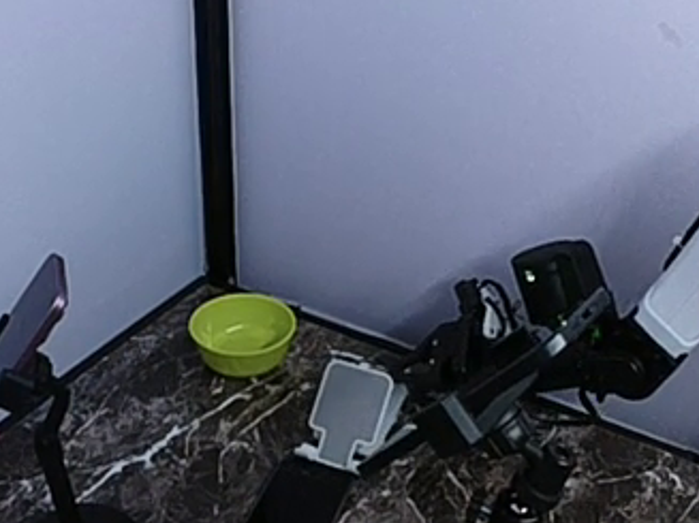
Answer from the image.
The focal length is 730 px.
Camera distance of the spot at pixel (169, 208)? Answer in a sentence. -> The spot at pixel (169, 208) has a depth from the camera of 88.1 cm.
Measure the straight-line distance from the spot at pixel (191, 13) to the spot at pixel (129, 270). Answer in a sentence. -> The Euclidean distance from the spot at pixel (191, 13) to the spot at pixel (129, 270) measures 31.3 cm.
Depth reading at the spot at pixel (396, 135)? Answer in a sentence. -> The estimated depth of the spot at pixel (396, 135) from the camera is 80.0 cm.
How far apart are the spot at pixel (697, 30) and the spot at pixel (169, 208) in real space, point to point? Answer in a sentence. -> Between the spot at pixel (697, 30) and the spot at pixel (169, 208), the distance is 62.3 cm.
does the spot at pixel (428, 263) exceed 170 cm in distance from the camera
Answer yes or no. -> no
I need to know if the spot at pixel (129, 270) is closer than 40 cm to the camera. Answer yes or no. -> no
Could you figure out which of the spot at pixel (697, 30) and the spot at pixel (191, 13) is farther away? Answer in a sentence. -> Of the spot at pixel (697, 30) and the spot at pixel (191, 13), the more distant from the viewpoint is the spot at pixel (191, 13).
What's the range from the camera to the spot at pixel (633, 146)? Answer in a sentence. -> As far as I can tell, the spot at pixel (633, 146) is 67.0 cm from the camera.
